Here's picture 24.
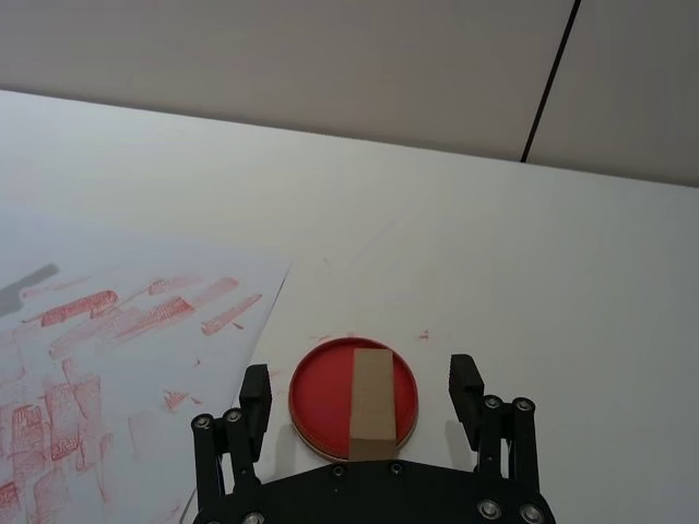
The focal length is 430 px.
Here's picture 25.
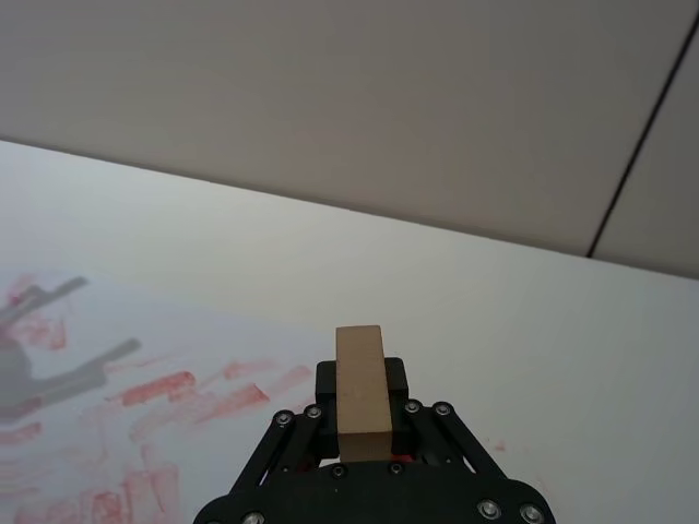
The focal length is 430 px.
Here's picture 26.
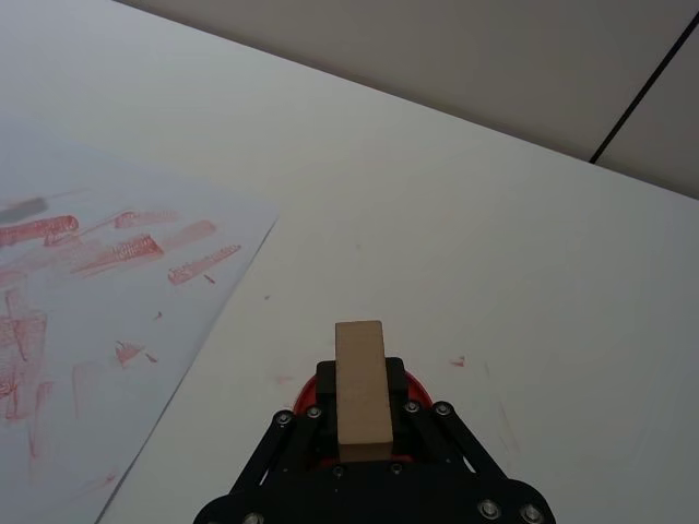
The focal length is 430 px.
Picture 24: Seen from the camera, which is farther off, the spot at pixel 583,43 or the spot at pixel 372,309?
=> The spot at pixel 583,43
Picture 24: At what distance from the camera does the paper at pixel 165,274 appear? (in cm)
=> Around 28.3 cm
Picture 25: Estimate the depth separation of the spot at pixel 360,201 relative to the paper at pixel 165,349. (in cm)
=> Around 13.4 cm
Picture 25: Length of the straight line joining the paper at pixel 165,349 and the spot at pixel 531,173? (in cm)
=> Around 31.2 cm
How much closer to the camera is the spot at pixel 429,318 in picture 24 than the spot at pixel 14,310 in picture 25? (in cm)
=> 6.1 cm
